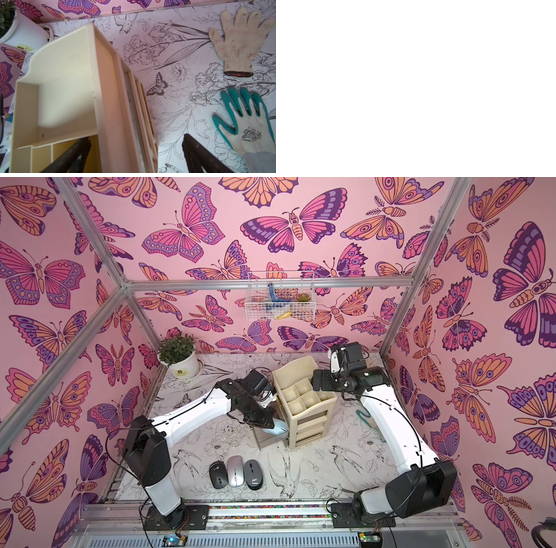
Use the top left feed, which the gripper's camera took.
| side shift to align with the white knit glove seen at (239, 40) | 32 centimetres to the right |
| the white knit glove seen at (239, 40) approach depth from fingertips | 27 centimetres |
